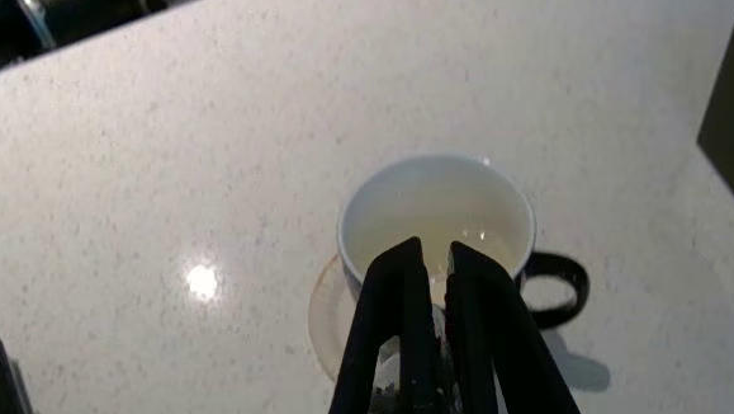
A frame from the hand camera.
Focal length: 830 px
Query: Is the distance from the camera to the surface at (664, 200) smaller than the distance from the camera to the surface at (488, 27)? Write 1 for yes and 0 for no.
Result: 1
Query: By how much does the camera's distance to the surface at (549, 55) exceed its distance to the surface at (218, 272), in m?
Result: 0.077
Query: What's the range from the camera to the surface at (592, 79), in m?
Result: 0.561
Query: Check which of the surface at (706, 213) and the surface at (38, 151) is farther from the camera.
Result: surface at (38, 151)
